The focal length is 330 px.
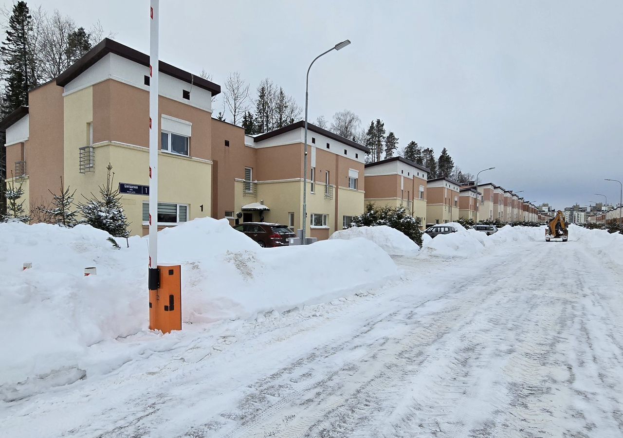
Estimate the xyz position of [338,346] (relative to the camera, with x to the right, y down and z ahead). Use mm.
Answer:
(371, 1782, 4668)

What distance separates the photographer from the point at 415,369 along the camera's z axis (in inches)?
154

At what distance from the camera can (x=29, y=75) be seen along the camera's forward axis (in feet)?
95.2

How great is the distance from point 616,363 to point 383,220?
17.8m

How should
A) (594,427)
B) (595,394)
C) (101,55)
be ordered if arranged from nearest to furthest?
(594,427)
(595,394)
(101,55)

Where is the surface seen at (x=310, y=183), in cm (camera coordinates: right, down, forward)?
(-5, -264, 2491)

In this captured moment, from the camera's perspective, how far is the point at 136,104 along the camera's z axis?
14492 millimetres

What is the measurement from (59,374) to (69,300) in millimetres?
1100

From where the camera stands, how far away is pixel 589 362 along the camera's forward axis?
13.5 ft

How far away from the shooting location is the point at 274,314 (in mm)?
5832

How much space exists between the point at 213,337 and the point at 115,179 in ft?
38.2

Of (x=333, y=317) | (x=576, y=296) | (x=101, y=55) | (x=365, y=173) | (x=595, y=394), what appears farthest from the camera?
(x=365, y=173)

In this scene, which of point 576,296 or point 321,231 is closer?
point 576,296

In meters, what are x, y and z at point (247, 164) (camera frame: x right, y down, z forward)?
(-4.80, -4.14, 25.19)

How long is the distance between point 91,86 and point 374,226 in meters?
16.1

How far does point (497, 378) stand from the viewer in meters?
3.67

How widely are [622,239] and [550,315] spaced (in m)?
19.1

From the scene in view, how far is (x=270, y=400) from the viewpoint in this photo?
3227 millimetres

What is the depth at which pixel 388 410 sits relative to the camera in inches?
119

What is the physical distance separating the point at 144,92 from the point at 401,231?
1509 centimetres

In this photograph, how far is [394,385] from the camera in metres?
3.53

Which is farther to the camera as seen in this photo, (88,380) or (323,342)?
(323,342)
